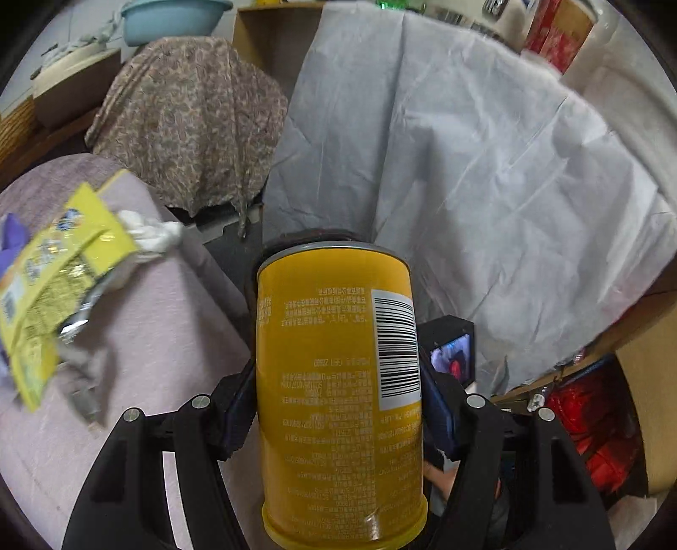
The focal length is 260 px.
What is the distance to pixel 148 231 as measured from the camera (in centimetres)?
12.9

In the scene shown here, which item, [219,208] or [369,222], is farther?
[219,208]

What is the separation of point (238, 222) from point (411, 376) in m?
1.012

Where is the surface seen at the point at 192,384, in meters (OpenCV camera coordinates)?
(-0.075, 0.051, 0.113)

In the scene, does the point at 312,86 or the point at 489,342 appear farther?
the point at 312,86

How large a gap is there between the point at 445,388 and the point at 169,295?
0.503 feet

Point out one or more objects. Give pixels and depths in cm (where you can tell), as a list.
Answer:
- yellow can [339, 401]: 7.0 cm
- table [161, 346]: 11.7 cm
- yellow wrapper [54, 271]

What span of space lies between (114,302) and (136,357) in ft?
0.143

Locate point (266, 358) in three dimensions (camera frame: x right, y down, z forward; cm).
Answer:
(-2.4, 2.4, 8.3)

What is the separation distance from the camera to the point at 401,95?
31.4cm

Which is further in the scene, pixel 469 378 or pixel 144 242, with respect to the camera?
pixel 469 378

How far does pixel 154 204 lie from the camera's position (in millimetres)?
176

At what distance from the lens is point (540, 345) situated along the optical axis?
265mm

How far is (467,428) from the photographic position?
0.205 feet

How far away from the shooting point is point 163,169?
56.5 centimetres

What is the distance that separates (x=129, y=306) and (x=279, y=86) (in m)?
0.842

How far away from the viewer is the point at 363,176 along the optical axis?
45.7cm

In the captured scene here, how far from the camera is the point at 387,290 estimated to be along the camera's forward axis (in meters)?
0.086
